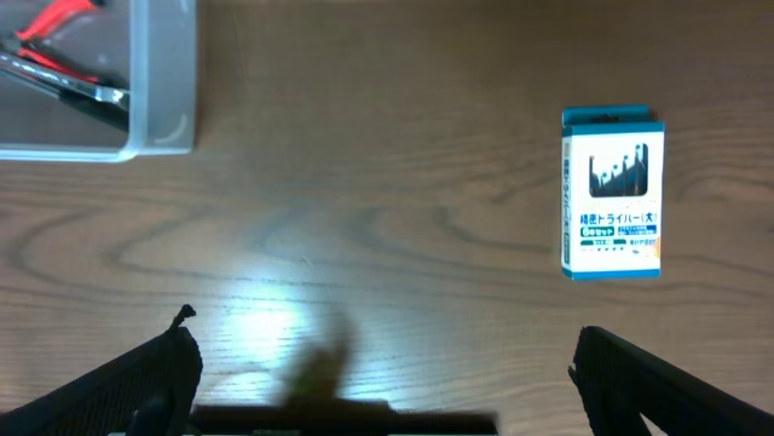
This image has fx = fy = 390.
### When the container at 41,128 is dragged toward the photo's centre, which side of it leads, left or right?
Right.

### To centre the box at 611,133 in the photo, should the camera be panned left or right?
Right.

